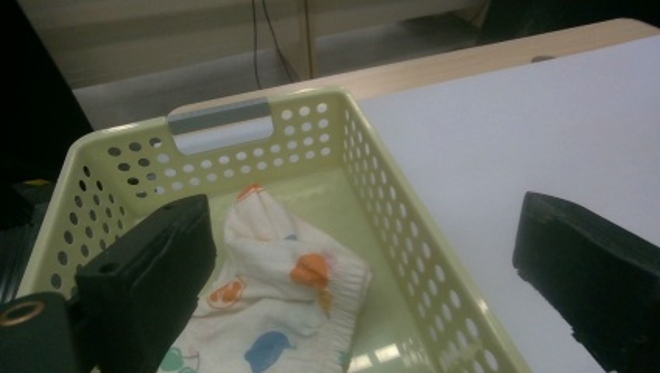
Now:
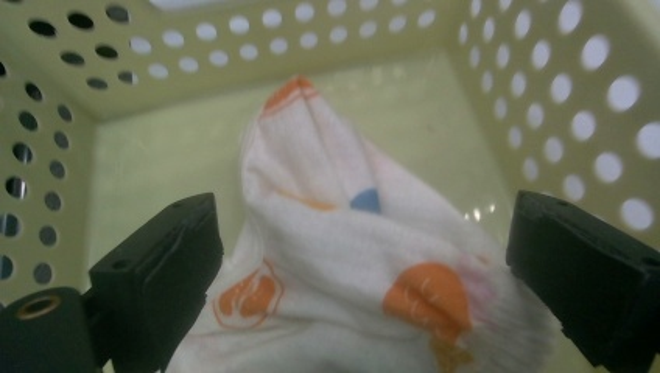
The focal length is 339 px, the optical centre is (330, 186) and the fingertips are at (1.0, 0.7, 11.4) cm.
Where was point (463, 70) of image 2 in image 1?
[348, 176]
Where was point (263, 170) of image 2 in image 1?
[236, 228]
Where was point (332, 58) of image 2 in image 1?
[275, 174]
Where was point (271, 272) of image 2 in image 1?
[239, 279]
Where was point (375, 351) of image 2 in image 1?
[292, 309]
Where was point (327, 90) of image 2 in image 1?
[273, 192]
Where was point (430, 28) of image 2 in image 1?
[329, 156]
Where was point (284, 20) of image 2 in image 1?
[247, 156]
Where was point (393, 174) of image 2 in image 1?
[305, 227]
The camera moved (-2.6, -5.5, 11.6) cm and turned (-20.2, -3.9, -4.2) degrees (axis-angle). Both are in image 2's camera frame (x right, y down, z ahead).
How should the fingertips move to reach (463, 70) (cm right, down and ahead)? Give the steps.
In image 1: (348, 176)
Lens distortion: small
With the camera's turn undone = (348, 176) rotated by (20.2, 3.9, 4.2) degrees = (379, 52)
Parallax in x = 379 - 463 = -84 px
Pixels from centre = 379 - 330 = 49 px
Depth = (focal length * move right - pixels from centre * move ahead) / parallax = (339 * (-2.6) - 49 * 11.6) / (-84) = (-881.4 - 568.4) / (-84) = -1449.8 / (-84) = 17.3 cm
Right of the camera = (x - centre x) * depth / focal length = (463 - 330) * 17.3 / 339 = 6.8 cm
Down from the camera = (y - centre y) * depth / focal length = (70 - 186) * 17.3 / 339 = -5.9 cm
Offset = (right, down, depth) - fingertips = (6.8, -5.9, 17.3) - (1.0, 0.7, 11.4) = (5.8, -6.6, 5.9) cm
Is that point where the fingertips would close? no
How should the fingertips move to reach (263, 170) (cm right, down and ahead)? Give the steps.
In image 1: (236, 228)
Lens distortion: small
With the camera's turn undone = (236, 228) rotated by (20.2, 3.9, 4.2) degrees = (260, 101)
Parallax in y = 101 - 170 = -69 px
Pixels from centre = 101 - 186 = -85 px
Depth = (focal length * move down - pixels from centre * move ahead) / parallax = (339 * (-5.5) - (-85) * 11.6) / (-69) = (-1864.5 - (-986)) / (-69) = -878.5 / (-69) = 12.7 cm
Right of the camera = (x - centre x) * depth / focal length = (263 - 330) * 12.7 / 339 = -2.5 cm
Down from the camera = (y - centre y) * depth / focal length = (170 - 186) * 12.7 / 339 = -0.6 cm
Offset = (right, down, depth) - fingertips = (-2.5, -0.6, 12.7) - (1.0, 0.7, 11.4) = (-3.5, -1.3, 1.3) cm
Is that point where the fingertips would close? no
